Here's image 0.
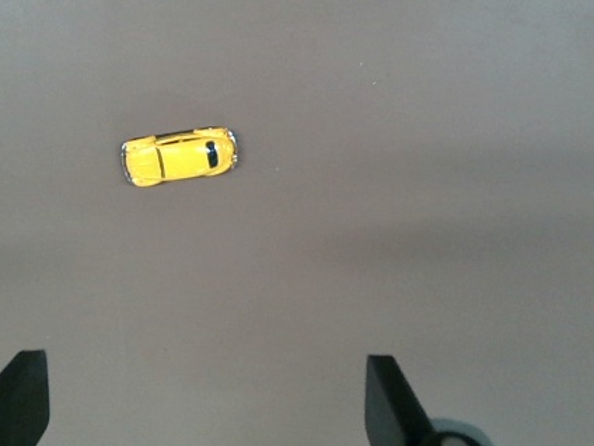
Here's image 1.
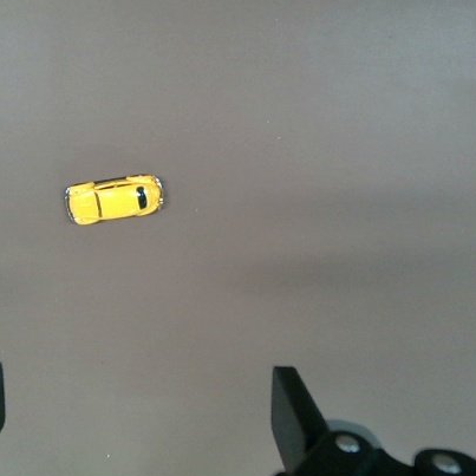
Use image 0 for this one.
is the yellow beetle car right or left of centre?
Left
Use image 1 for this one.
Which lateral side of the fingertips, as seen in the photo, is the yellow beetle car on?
Left
